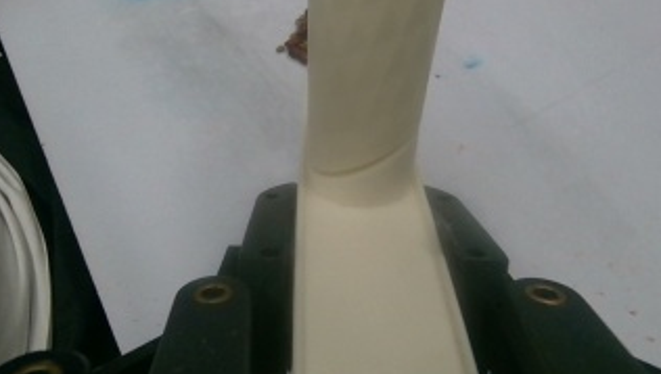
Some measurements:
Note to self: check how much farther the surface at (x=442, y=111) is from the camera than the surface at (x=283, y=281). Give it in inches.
approximately 6.6 inches
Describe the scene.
A smooth cream-coloured strip runs up the middle of the view, curving partway along, with dark gripper parts on both sides. Behind it is a pale, slightly stained surface with a small brown object partly hidden by the strip. Part of a rounded white item shows at the left edge against a dark area.
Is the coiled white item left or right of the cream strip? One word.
Left
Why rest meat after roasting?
So it keeps its juices
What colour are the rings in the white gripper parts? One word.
Brass (the gripper parts are black, not white)
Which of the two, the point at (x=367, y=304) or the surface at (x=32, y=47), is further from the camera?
the surface at (x=32, y=47)
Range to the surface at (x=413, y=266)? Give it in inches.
approximately 3.4 inches
